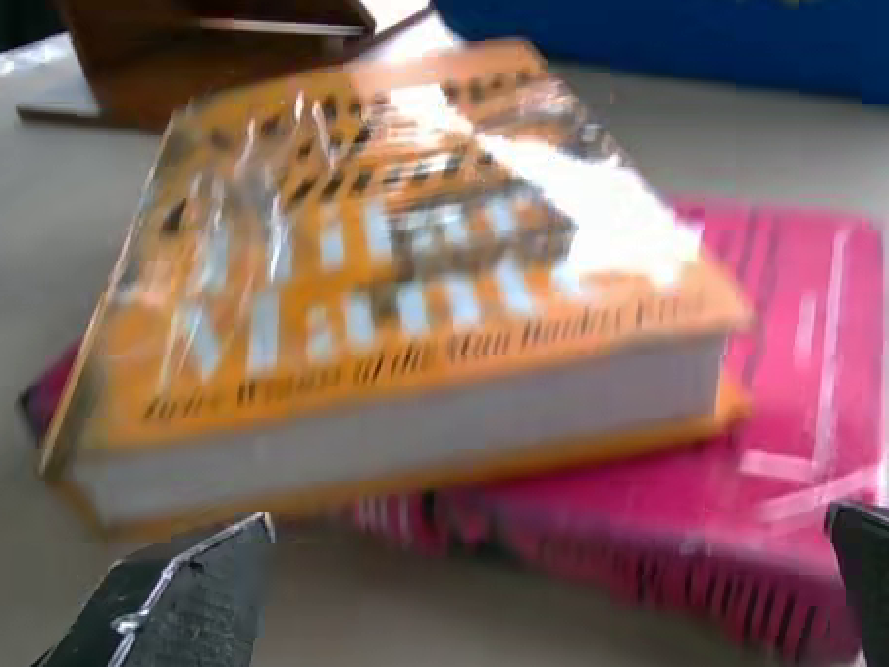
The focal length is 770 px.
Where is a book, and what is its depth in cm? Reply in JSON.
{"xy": [399, 277], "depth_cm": 17.3}
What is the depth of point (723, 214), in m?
0.227
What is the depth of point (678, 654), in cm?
15.2
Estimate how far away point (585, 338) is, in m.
0.145
